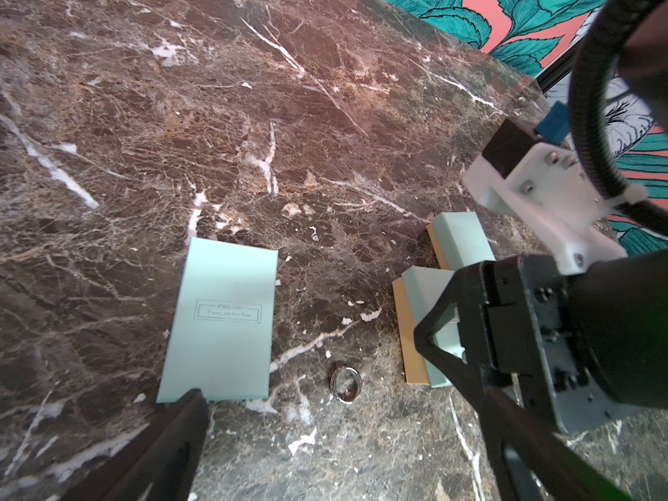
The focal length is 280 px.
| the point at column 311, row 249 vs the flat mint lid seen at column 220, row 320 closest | the flat mint lid seen at column 220, row 320 |
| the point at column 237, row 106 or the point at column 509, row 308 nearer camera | the point at column 509, row 308 |
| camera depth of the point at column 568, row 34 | 23 in |
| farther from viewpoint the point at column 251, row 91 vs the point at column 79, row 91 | the point at column 251, row 91 |
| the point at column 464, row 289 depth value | 6 in |
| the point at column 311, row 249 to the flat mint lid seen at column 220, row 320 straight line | 4 in |
